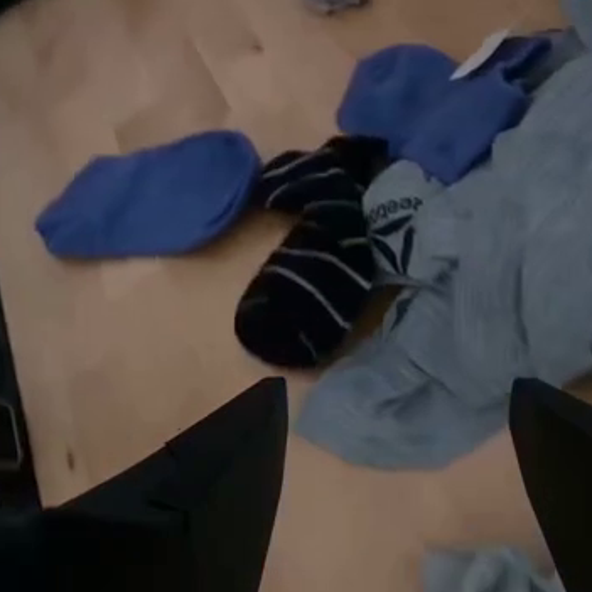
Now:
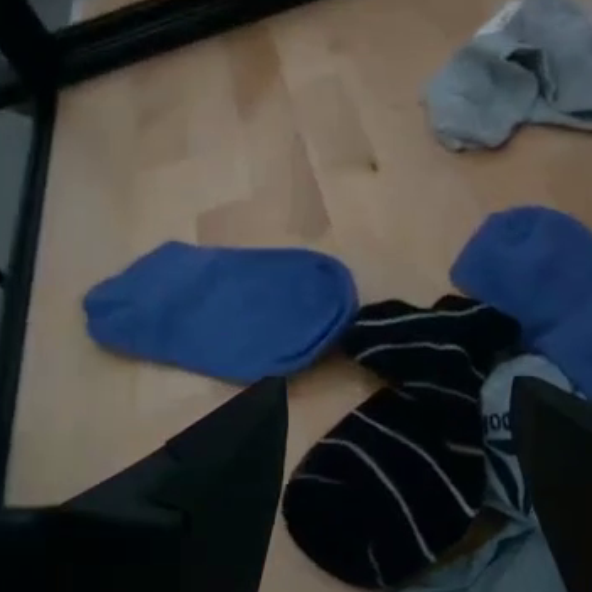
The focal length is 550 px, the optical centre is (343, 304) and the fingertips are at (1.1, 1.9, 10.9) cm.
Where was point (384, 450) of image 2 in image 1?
[300, 264]
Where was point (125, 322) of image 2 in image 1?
[77, 233]
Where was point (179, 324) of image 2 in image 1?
[122, 222]
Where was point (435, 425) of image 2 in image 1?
[332, 234]
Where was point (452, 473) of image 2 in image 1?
[350, 262]
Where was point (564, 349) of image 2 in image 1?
[420, 149]
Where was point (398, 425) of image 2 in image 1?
[308, 245]
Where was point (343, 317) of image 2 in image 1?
[249, 176]
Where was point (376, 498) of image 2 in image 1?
[299, 296]
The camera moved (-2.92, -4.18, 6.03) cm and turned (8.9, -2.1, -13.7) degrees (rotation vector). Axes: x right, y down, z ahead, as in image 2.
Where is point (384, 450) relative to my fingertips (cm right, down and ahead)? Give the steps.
In image 1: (300, 264)
Lens distortion: small
Without the rotation = (300, 264) rotated by (-8.9, 2.1, 13.7) degrees = (321, 342)
Shift in y = 342 - 450 = -108 px
Pixels from centre = 342 - 304 = 38 px
Depth = (focal length × move down - pixels from centre × move ahead) / shift = (550 × (-4.18) - 38 × 6.03) / (-108) = (-2299 - 229.14) / (-108) = -2528.14 / (-108) = 23.4 cm
Right of the camera = (x - centre x) × depth / focal length = (384 - 343) × 23.4 / 550 = 1.7 cm
Down from the camera = (y - centre y) × depth / focal length = (450 - 304) × 23.4 / 550 = 6.2 cm
From the fingertips = (right, down, depth) - fingertips = (1.7, 6.2, 23.4) - (1.1, 1.9, 10.9) = (0.6, 4.3, 12.5) cm
Between the fingers? no
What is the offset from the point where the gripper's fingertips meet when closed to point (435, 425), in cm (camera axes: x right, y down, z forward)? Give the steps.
In image 1: (332, 234)
Lens distortion: small
Without the rotation = (332, 234) rotated by (-8.9, 2.1, 13.7) degrees = (359, 321)
Shift in y = 321 - 425 = -104 px
Pixels from centre = 321 - 304 = 17 px
Depth = (focal length × move down - pixels from centre × move ahead) / shift = (550 × (-4.18) - 17 × 6.03) / (-104) = (-2299 - 102.51) / (-104) = -2401.51 / (-104) = 23.1 cm
Right of the camera = (x - centre x) × depth / focal length = (435 - 343) × 23.1 / 550 = 3.9 cm
Down from the camera = (y - centre y) × depth / focal length = (425 - 304) × 23.1 / 550 = 5.1 cm
From the fingertips = (right, down, depth) - fingertips = (3.9, 5.1, 23.1) - (1.1, 1.9, 10.9) = (2.8, 3.2, 12.2) cm
Between the fingers? no
